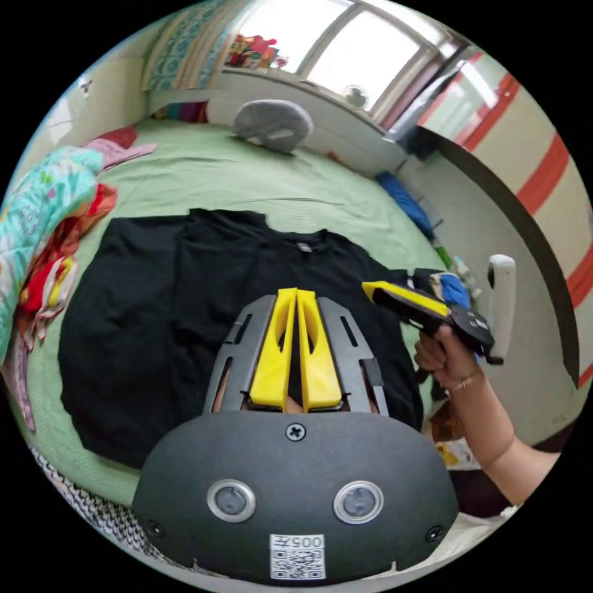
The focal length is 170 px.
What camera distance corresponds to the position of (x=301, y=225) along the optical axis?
19.81 inches

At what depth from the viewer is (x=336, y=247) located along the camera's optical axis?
500mm

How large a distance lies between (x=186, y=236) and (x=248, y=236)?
0.127 m

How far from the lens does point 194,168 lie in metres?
0.467

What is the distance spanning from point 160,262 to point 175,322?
0.388 ft

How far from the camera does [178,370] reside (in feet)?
0.623

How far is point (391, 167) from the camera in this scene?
1.405 m

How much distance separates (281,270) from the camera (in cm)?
36.5

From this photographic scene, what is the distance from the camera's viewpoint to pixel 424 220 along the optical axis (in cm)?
116.3

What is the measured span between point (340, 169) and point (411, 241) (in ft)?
2.713

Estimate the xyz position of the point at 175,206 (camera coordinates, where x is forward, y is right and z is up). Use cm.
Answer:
(35.6, -33.4, 25.3)

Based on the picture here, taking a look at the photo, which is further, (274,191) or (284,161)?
(284,161)

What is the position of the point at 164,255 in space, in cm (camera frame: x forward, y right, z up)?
(24.4, -23.7, 7.9)

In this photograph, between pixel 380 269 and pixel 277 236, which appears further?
pixel 380 269

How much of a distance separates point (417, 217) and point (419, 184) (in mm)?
541

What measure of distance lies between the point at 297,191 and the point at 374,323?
580 millimetres

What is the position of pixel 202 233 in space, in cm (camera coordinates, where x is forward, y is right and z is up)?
(28.5, -18.2, 12.6)

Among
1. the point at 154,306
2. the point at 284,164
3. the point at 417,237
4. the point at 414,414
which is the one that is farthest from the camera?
the point at 417,237

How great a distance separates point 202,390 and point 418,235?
1.511 metres

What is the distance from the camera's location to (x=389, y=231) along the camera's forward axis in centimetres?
80.6

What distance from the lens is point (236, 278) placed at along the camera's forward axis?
0.922ft

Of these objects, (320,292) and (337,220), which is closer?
(320,292)

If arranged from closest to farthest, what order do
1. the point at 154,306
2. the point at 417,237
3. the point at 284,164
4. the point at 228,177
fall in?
the point at 154,306 < the point at 228,177 < the point at 284,164 < the point at 417,237
